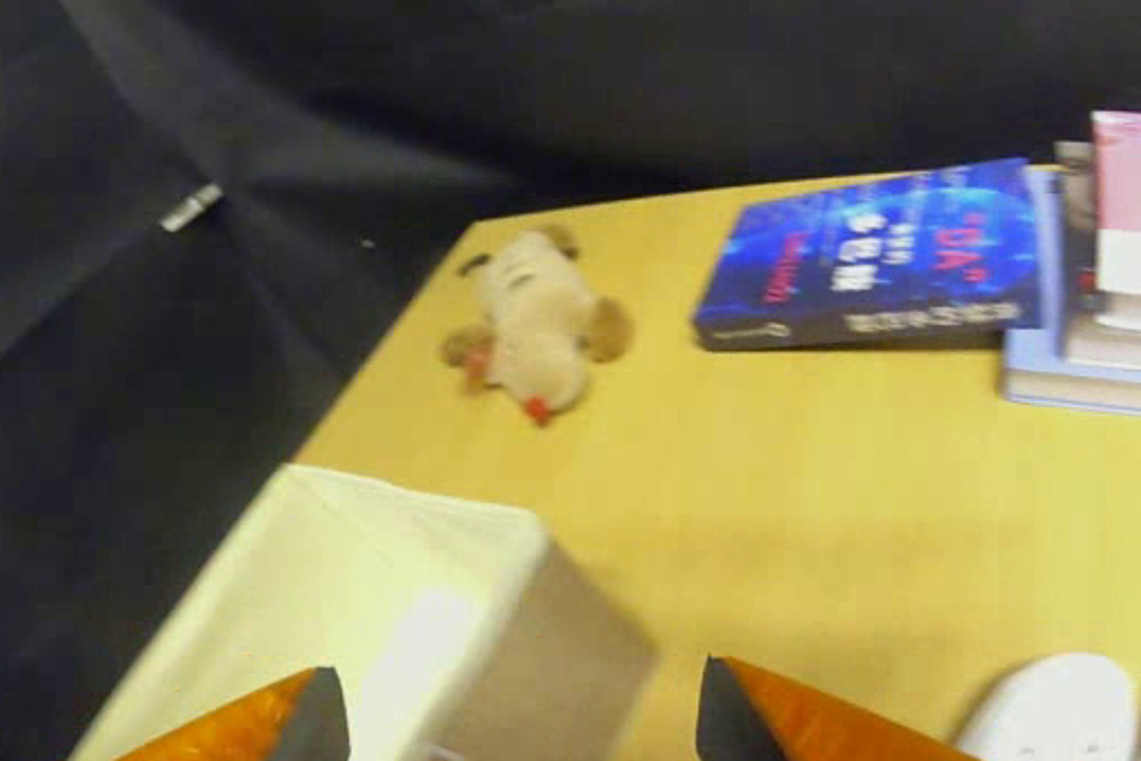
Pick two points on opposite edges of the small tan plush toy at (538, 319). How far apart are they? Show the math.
Physical size: about 14.0 cm
Edge pixels: (464, 372), (588, 284)
Size in pixels = sqrt((588 - 464)^2 + (372 - 284)^2) = 152 px
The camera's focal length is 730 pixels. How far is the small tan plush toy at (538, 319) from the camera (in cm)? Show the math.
Distance from the camera = focal length * physical size / size in pixels = 730 * 14.0 / 152 = 67.2 cm
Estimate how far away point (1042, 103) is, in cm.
52.2
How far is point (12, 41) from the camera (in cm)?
80.8
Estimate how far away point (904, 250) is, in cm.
47.2
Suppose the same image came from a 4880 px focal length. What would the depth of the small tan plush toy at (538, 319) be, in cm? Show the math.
Distance from the camera = focal length * physical size / size in pixels = 4880 * 14.0 / 152 = 449.5 cm
